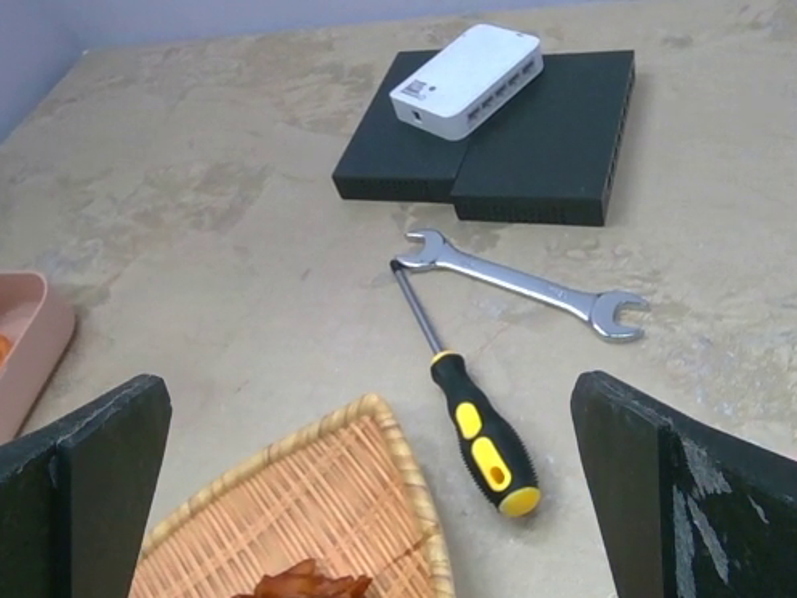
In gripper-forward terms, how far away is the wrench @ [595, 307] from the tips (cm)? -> 18.5 cm
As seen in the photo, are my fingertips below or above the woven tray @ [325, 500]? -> above
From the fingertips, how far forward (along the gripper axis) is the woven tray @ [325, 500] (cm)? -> 8.6 cm
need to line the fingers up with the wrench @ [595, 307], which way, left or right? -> right
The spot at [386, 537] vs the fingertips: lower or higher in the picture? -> lower
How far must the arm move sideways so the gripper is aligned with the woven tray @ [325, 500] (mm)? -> 26 mm to the left
